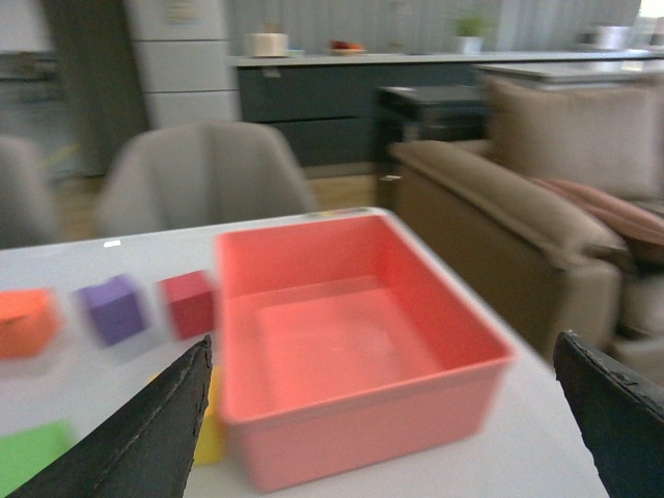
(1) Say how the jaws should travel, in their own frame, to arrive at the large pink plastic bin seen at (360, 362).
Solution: right by 2.5 cm; down by 29.2 cm; forward by 28.9 cm
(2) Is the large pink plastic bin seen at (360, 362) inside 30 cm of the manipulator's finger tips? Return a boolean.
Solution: false
